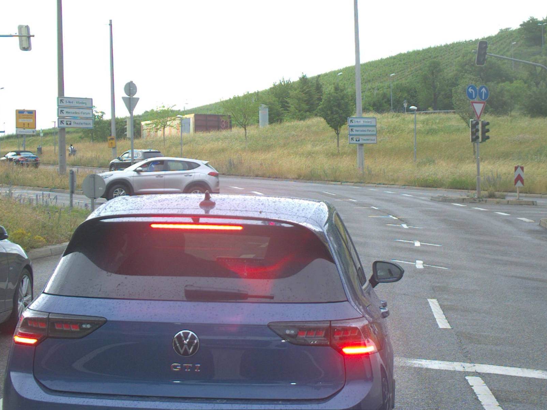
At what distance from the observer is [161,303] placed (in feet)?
15.7

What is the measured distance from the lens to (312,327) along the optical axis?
15.6 feet

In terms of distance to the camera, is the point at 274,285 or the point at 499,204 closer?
the point at 274,285

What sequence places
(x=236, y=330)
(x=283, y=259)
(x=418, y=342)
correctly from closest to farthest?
(x=236, y=330)
(x=283, y=259)
(x=418, y=342)

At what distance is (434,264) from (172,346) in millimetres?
16181

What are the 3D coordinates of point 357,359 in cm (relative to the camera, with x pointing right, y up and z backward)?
(34, -64, -484)

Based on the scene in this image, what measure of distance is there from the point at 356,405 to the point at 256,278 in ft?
2.12

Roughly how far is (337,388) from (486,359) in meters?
5.99

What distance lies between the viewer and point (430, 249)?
77.9 ft

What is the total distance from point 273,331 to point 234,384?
0.87 feet

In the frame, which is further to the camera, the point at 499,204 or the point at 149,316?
the point at 499,204

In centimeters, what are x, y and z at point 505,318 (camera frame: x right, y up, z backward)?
(267, -131, -1354)

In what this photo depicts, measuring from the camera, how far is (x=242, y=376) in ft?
15.4

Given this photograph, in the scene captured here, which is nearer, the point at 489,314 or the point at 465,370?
the point at 465,370

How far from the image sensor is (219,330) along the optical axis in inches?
185

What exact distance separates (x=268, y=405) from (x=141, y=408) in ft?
1.67

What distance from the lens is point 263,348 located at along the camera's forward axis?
15.4ft

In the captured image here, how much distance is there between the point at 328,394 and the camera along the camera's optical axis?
4.73 metres

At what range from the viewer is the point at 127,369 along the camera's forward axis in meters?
4.72

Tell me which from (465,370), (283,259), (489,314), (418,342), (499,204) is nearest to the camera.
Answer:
(283,259)

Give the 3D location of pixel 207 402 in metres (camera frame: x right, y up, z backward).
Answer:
(-0.26, -0.79, -4.71)

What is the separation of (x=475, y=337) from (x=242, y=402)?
7.73 meters

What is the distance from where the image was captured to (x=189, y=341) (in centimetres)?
472
